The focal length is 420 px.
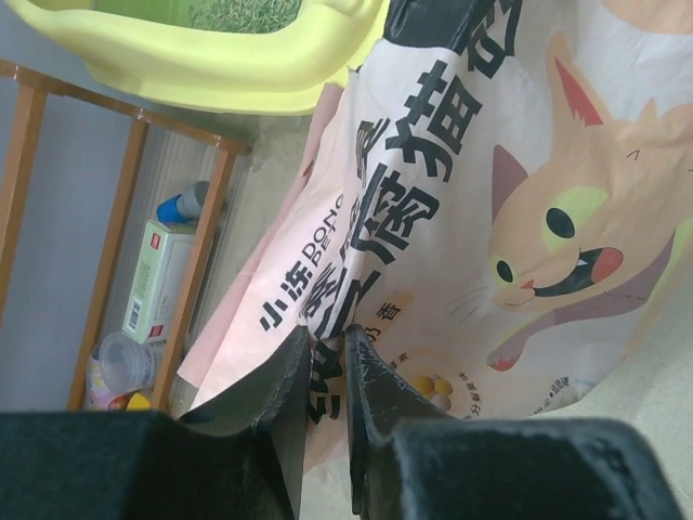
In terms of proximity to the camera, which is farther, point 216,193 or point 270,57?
point 216,193

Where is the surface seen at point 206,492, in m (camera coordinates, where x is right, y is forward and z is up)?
(-0.015, 0.044, -0.024)

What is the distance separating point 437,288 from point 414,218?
1.12 inches

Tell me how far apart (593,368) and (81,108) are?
1.655 ft

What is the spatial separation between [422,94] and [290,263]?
0.07 m

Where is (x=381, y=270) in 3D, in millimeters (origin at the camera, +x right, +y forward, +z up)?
(9, 123, -2)

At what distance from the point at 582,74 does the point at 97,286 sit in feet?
1.74

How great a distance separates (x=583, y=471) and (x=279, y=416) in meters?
0.05

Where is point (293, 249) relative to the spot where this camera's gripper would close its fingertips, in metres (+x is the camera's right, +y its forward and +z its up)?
(-0.013, 0.003, 0.030)

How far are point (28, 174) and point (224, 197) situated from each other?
0.510 ft

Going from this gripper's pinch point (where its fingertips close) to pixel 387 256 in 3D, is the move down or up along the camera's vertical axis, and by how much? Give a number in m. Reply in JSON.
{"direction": "up", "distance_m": 0.027}

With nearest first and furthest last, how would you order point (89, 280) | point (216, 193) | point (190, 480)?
1. point (190, 480)
2. point (216, 193)
3. point (89, 280)

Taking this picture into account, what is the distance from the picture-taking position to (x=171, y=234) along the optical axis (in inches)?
14.53

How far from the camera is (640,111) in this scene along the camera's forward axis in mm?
132

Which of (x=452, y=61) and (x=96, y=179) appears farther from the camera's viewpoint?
(x=96, y=179)

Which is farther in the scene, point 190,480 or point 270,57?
point 270,57

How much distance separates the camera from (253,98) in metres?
0.27

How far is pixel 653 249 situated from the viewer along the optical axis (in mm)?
151

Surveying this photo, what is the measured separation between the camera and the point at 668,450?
0.700ft

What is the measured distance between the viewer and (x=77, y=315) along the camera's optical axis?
0.51 metres

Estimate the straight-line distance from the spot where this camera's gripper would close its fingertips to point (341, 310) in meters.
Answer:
0.03

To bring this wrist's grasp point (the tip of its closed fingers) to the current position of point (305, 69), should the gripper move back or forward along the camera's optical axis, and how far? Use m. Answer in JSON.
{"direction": "forward", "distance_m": 0.089}

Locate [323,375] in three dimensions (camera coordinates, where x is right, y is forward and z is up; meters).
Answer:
(-0.008, 0.120, -0.032)

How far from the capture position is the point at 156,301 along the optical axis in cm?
38.2

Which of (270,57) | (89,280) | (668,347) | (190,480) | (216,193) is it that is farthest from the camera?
(89,280)

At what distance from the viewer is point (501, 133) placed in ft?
0.41

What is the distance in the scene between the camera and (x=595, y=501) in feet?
0.10
